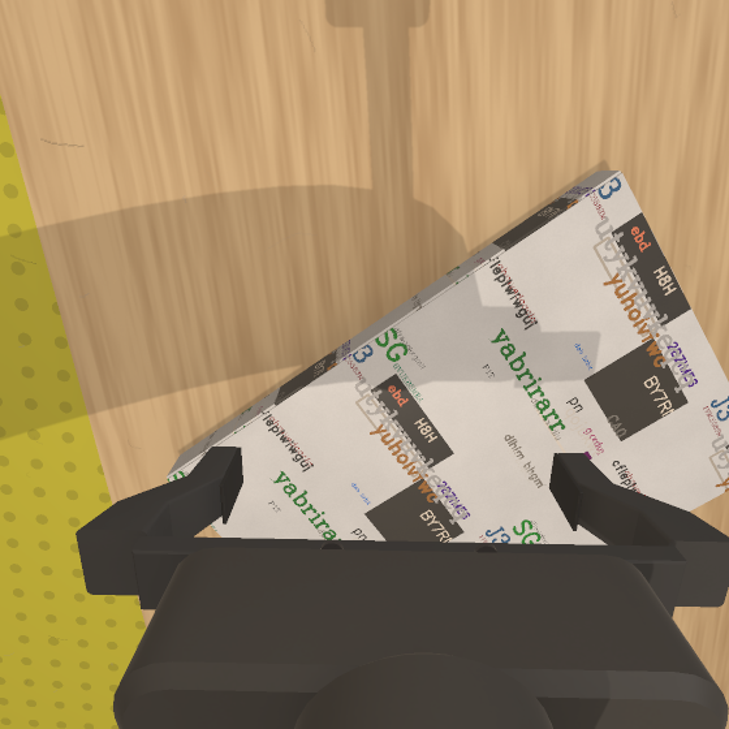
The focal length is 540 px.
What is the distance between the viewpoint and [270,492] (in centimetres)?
24.6

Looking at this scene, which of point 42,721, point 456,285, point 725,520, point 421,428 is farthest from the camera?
point 42,721

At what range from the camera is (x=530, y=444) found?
0.240 meters

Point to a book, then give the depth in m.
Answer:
(495, 395), 0.232 m

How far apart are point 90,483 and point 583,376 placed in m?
0.236

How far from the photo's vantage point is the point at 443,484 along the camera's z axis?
0.246 metres

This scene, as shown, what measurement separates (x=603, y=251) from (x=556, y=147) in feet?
0.153

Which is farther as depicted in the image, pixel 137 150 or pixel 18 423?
pixel 18 423

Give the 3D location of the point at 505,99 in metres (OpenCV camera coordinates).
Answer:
(0.055, -0.104, 0.214)

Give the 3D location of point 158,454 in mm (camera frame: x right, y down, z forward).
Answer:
(-99, 43, 262)

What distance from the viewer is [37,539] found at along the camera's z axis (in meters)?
0.278

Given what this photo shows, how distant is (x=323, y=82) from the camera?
211 millimetres

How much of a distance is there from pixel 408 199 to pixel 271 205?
0.057 meters

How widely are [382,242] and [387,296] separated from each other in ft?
0.076

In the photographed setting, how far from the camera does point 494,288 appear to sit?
21.7 centimetres

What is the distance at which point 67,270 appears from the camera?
232 millimetres

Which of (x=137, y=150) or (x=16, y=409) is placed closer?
(x=137, y=150)

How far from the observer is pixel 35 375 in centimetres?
24.9
